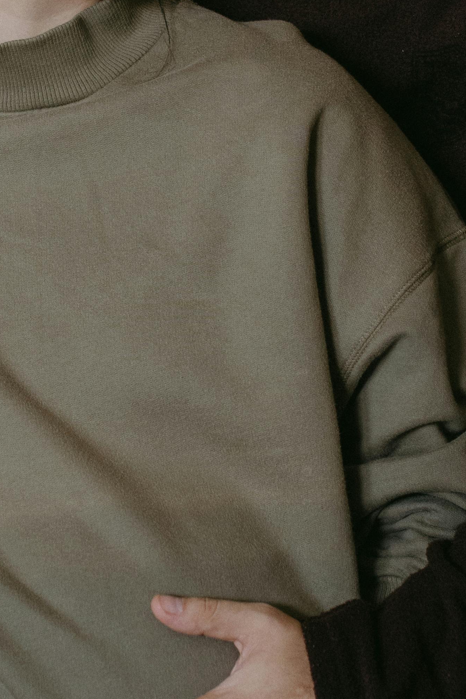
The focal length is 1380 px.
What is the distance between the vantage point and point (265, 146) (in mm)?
1104

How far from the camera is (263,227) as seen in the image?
1.09 metres

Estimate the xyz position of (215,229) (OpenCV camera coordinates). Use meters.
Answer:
(-0.01, -0.10, 1.11)

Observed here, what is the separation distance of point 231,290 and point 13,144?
220 millimetres

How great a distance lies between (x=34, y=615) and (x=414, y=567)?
0.98 ft

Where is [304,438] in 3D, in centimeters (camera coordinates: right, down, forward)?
(5, 7, 107)

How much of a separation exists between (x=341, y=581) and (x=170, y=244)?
0.29 meters

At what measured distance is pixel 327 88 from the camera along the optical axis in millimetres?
1148

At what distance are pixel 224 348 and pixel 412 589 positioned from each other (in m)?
0.23

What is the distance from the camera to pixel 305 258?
1.08 meters

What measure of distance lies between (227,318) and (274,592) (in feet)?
0.69

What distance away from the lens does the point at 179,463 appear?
1.07 meters

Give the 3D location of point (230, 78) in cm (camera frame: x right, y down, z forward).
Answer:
(0, -23, 115)

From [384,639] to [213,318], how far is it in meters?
0.27

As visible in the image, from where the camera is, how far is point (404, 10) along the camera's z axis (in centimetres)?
132

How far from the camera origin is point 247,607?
104 cm

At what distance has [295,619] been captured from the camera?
107 cm

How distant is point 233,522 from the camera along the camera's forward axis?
3.53 ft
